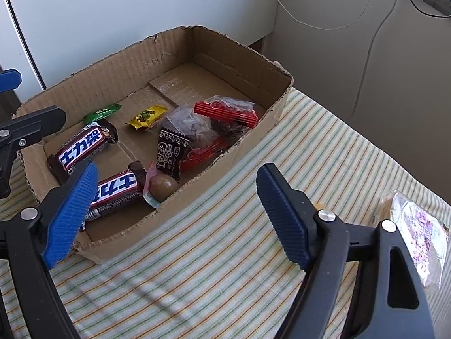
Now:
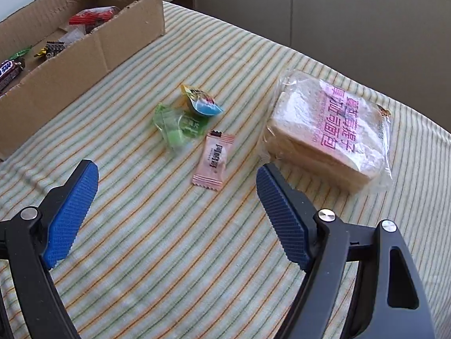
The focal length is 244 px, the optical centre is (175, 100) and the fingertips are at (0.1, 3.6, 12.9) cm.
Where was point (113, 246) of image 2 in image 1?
out of view
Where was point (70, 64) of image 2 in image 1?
[206, 179]
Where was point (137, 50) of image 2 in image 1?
[256, 144]
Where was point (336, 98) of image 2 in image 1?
[421, 222]
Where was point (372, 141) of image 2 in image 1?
[435, 258]
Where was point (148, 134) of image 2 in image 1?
[275, 251]
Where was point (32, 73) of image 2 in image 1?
[168, 196]
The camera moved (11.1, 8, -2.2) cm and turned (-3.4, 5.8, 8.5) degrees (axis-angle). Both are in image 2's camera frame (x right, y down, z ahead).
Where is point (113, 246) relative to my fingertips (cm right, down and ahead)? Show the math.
In image 1: out of view, so can't triangulate
Estimated depth ≈ 14.5 cm
Right of the camera ≈ -4.4 cm
Down from the camera ≈ 10.2 cm
From the fingertips = (right, down, depth) − fingertips = (-4.4, 10.2, 14.5) − (0.1, 3.6, 12.9) = (-4.5, 6.6, 1.6) cm
Would closing now pinch that exact spot? no
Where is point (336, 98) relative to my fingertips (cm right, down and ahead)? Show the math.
In image 1: (421, 222)
Lens distortion: too large to triangulate
Estimated depth ≈ 17.6 cm
Right of the camera ≈ 13.8 cm
Down from the camera ≈ -0.1 cm
From the fingertips = (right, down, depth) − fingertips = (13.8, -0.1, 17.6) − (0.1, 3.6, 12.9) = (13.7, -3.7, 4.7) cm
Would closing now pinch that exact spot? no
